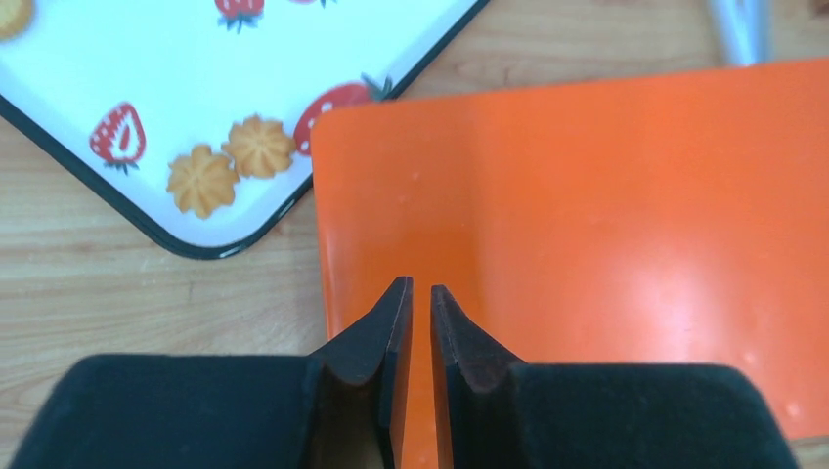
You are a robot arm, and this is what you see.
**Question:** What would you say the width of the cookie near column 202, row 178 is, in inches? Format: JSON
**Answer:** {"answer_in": 1.6}

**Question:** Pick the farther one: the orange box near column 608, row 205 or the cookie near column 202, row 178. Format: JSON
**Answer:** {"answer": "cookie"}

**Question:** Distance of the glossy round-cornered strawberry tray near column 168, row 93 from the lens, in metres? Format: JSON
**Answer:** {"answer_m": 0.269}

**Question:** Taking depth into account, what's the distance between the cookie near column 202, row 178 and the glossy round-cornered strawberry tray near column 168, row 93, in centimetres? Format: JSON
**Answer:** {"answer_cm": 6.0}

